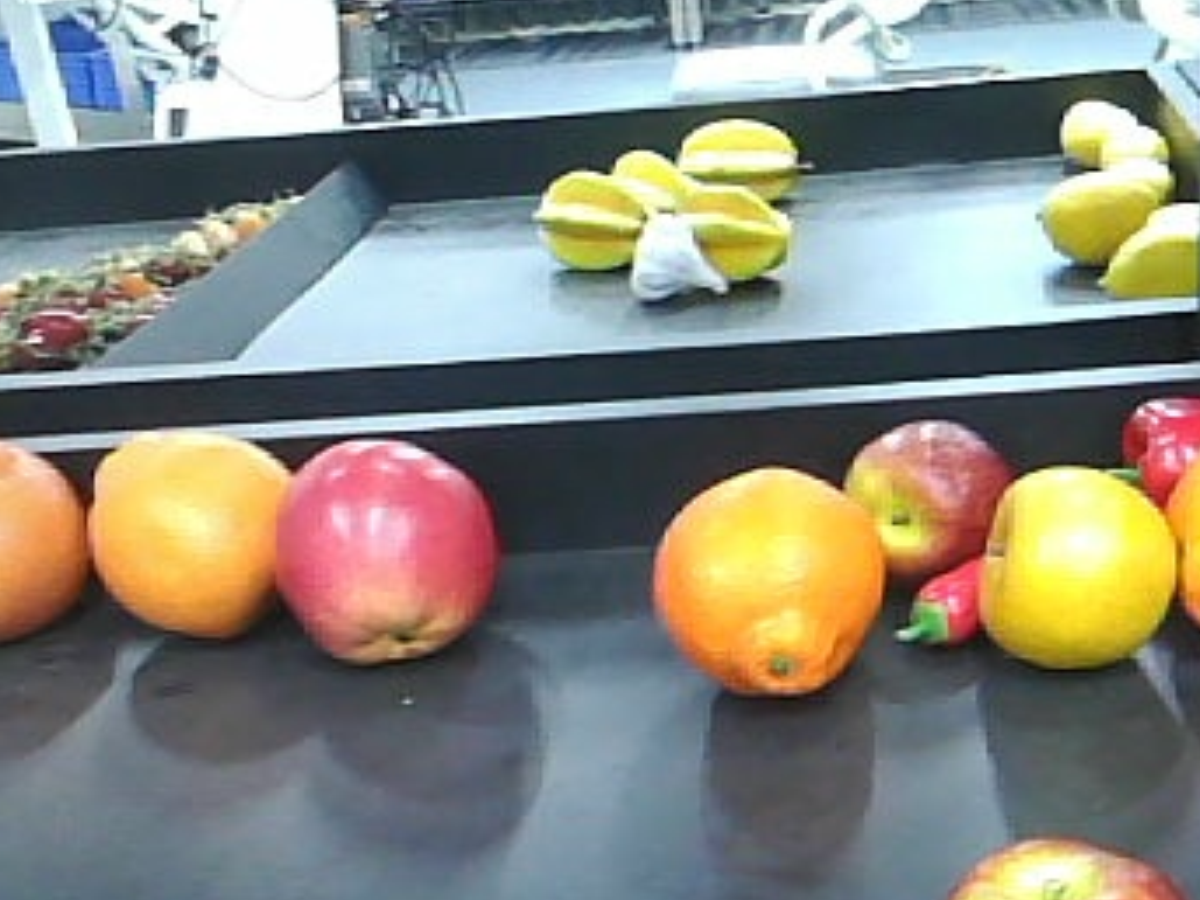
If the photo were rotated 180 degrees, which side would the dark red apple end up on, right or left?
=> right
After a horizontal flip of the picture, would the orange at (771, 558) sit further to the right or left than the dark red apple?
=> left
